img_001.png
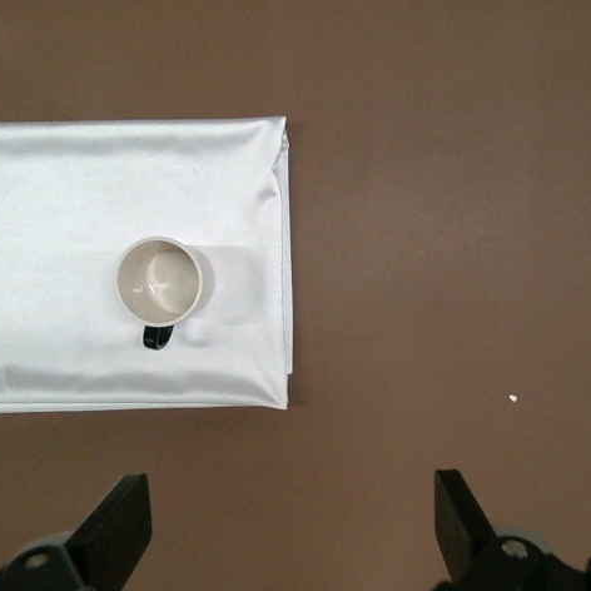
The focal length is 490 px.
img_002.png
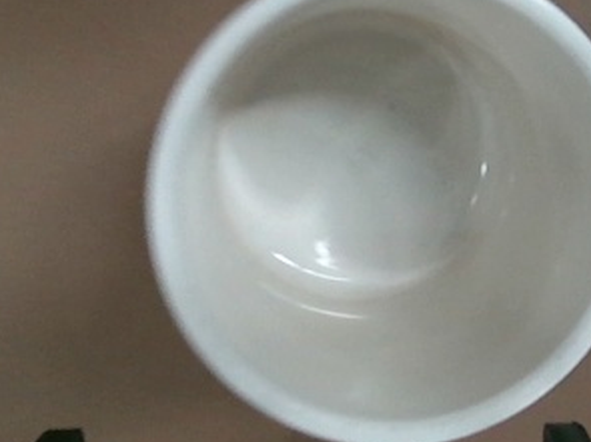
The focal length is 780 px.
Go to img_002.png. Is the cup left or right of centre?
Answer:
right
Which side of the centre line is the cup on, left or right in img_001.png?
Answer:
left
